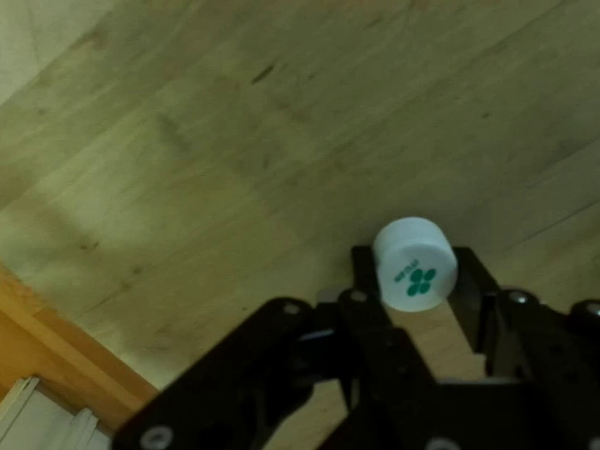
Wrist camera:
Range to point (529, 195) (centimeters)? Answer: 15.8
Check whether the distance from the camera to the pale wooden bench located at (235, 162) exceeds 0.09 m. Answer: yes
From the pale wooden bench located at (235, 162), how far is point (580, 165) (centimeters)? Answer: 11.8
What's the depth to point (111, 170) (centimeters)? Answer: 15.6
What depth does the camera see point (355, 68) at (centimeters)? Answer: 13.9
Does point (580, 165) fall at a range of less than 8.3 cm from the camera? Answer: no
